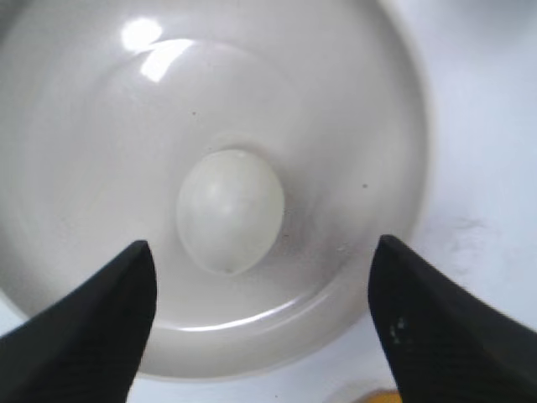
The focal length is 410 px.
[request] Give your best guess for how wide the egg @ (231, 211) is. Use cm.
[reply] about 6 cm
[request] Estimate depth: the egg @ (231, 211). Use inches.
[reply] about 9 in
